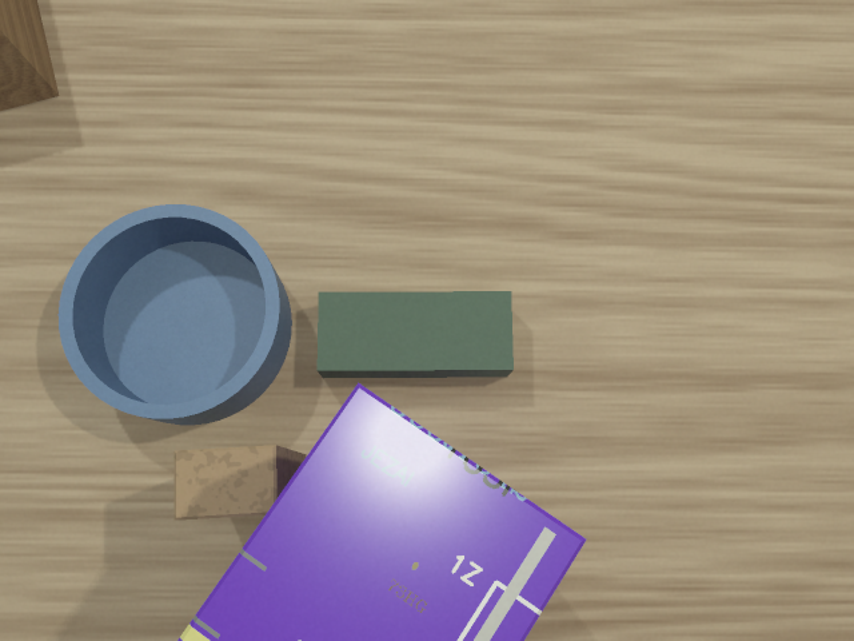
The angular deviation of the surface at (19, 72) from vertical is 0 deg.
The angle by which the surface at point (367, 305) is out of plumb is 90 deg.
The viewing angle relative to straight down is 11 deg.
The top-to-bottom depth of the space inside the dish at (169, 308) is 28 millimeters.
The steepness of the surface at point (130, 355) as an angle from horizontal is 0 deg.
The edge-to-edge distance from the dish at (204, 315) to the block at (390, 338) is 12 millimeters.
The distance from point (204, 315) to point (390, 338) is 71 millimeters.
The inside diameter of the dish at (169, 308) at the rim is 64 millimeters.
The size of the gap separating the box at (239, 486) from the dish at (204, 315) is 14 millimeters.
